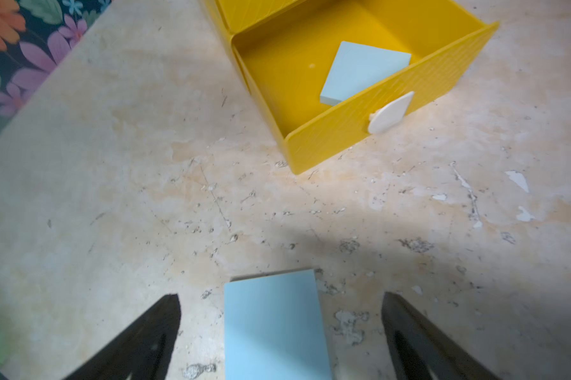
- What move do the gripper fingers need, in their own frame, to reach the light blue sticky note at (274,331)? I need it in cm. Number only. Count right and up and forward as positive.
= [-0.1, -7.7, 3.5]
